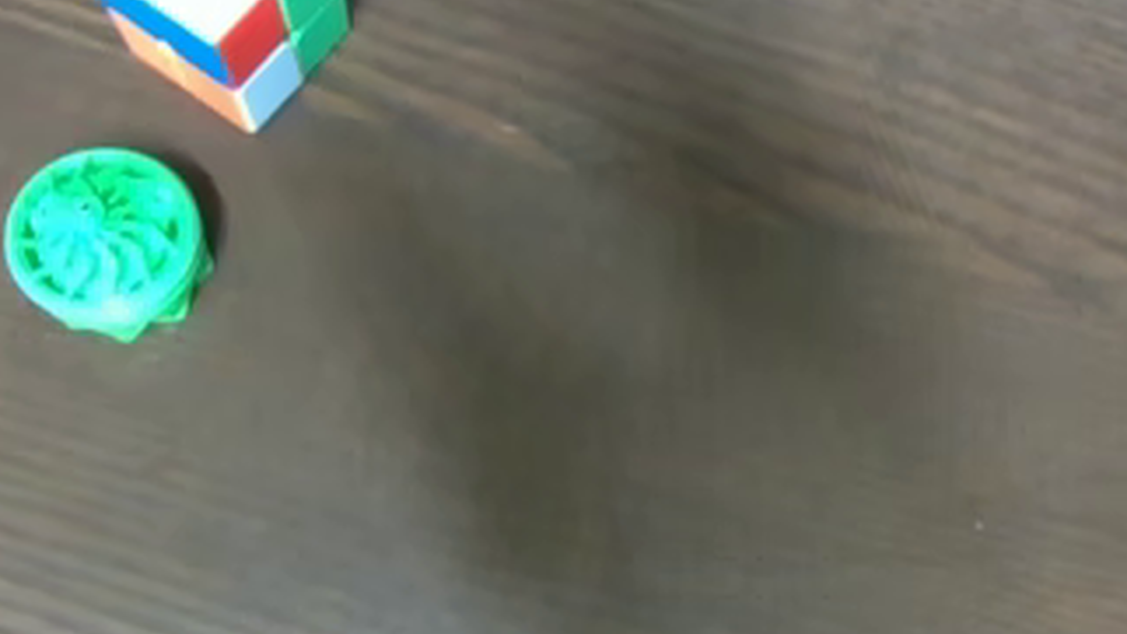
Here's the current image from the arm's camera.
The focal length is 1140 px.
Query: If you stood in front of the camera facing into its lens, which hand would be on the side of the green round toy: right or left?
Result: right
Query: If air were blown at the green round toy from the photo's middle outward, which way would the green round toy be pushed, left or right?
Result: left
